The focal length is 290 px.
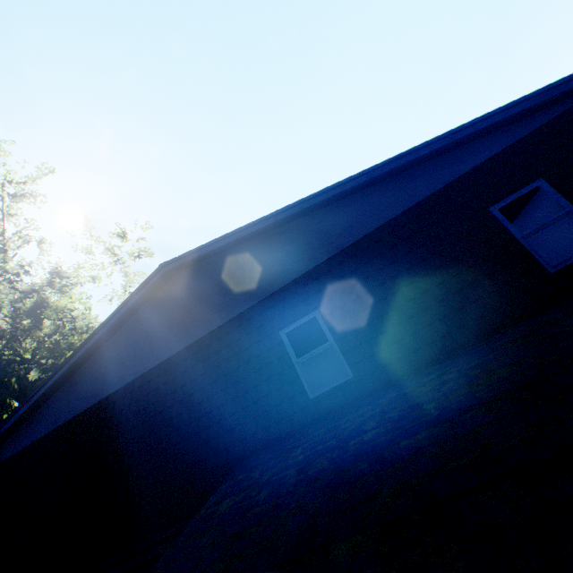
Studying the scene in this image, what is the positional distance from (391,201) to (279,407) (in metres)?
5.19

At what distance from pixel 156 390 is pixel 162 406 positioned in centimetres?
44

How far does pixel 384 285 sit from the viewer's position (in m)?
6.05

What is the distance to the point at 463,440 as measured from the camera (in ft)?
8.99

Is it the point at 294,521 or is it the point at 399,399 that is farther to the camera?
the point at 399,399

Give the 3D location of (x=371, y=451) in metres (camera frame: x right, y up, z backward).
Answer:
(1.04, -2.02, -3.51)

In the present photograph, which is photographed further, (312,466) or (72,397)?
(72,397)

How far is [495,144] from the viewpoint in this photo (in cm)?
593

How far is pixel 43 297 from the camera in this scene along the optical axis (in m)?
20.8

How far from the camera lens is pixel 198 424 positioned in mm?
6820

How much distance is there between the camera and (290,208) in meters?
6.68

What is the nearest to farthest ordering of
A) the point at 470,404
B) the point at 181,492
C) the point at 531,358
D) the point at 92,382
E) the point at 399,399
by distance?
1. the point at 470,404
2. the point at 531,358
3. the point at 399,399
4. the point at 181,492
5. the point at 92,382

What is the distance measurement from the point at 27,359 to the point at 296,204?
49.3 metres

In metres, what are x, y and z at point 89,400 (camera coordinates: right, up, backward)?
(-5.67, -3.28, -8.23)

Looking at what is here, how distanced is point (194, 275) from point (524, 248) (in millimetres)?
7448

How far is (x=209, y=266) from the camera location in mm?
7836

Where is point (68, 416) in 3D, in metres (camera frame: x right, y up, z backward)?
(-6.37, -3.80, -8.37)

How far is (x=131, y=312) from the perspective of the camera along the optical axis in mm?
8203

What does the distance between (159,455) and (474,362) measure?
23.5 ft

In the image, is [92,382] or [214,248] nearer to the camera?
[214,248]

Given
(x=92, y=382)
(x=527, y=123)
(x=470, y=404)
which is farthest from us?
(x=92, y=382)

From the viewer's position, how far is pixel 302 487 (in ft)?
11.8

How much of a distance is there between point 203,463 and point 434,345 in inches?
222
